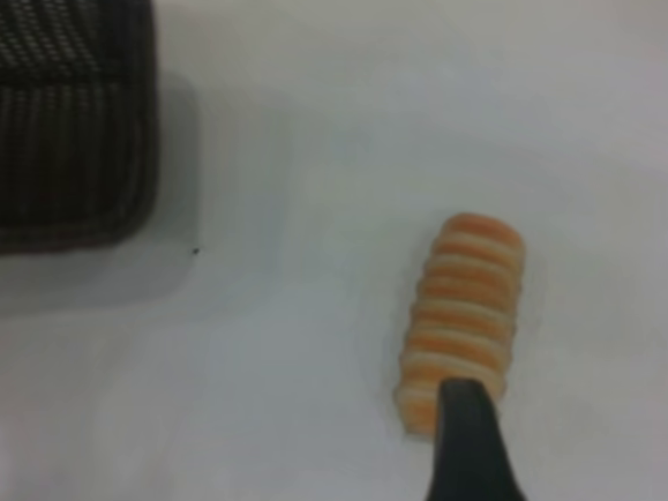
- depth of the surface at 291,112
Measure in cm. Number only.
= 53.5
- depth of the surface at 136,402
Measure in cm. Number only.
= 43.4
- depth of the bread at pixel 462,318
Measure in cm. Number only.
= 40.7
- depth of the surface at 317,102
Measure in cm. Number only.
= 53.8
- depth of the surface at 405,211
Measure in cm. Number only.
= 49.0
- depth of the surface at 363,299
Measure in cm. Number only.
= 46.0
